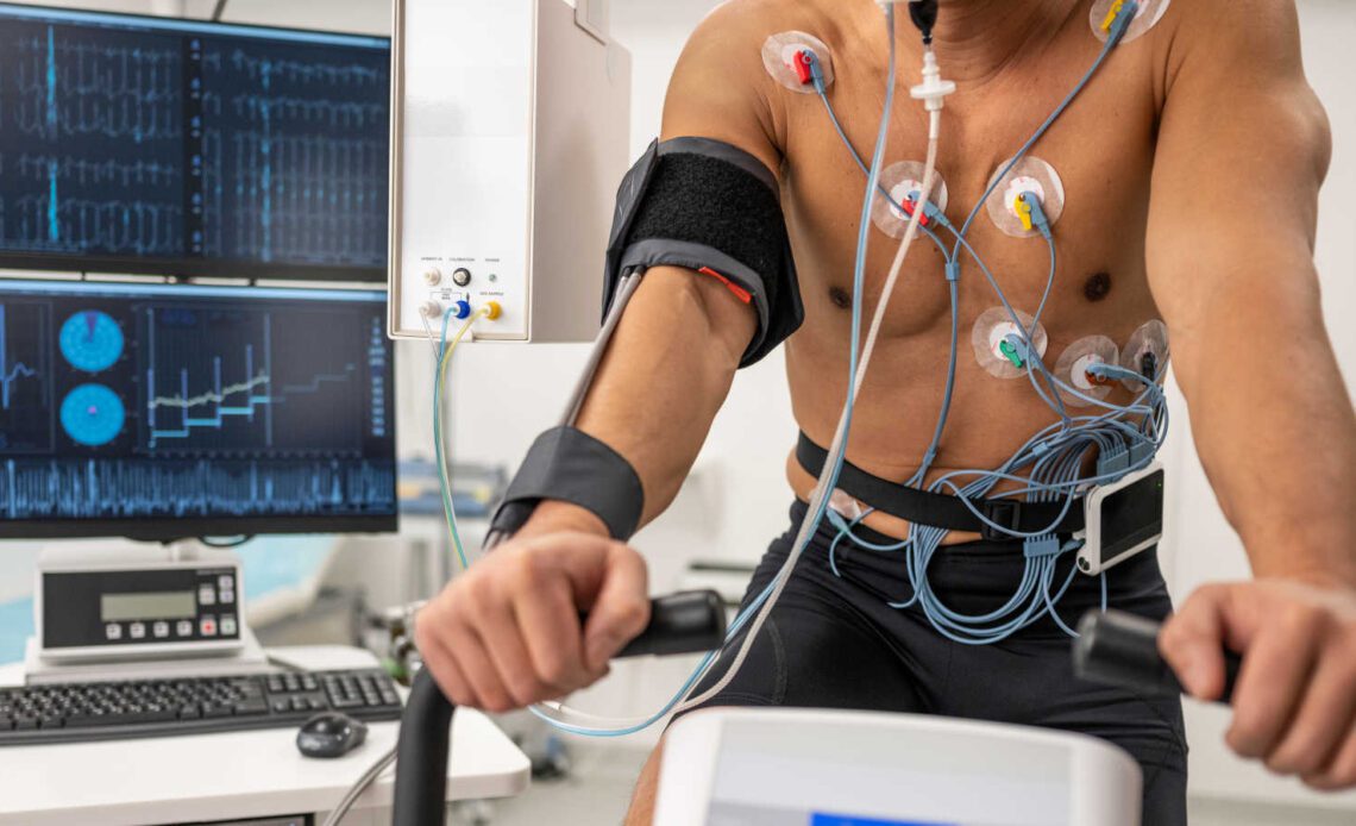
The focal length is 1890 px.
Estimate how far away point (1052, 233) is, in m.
1.574
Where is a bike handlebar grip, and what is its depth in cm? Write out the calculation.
Location: (437, 711)
Opposite edges: (396, 774), (722, 602)
Apparent size = sqrt((722 - 396)^2 + (774 - 602)^2) = 369 px
Physical size ≈ 22.3 cm
Depth = focal length * physical size / apparent size = 1890 * 22.3 / 369 = 114.2 cm
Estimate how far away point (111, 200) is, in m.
2.056
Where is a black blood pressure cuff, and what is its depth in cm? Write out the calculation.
Location: (709, 230)
Opposite edges: (633, 167), (804, 313)
Apparent size = sqrt((804 - 633)^2 + (313 - 167)^2) = 225 px
Physical size ≈ 17.8 cm
Depth = focal length * physical size / apparent size = 1890 * 17.8 / 225 = 149.5 cm
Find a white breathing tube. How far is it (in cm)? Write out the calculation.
Location: (835, 448)
Opposite edges: (635, 730), (949, 85)
Apparent size = sqrt((949 - 635)^2 + (730 - 85)^2) = 717 px
Physical size ≈ 53.3 cm
Depth = focal length * physical size / apparent size = 1890 * 53.3 / 717 = 140.5 cm
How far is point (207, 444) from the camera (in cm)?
207.7
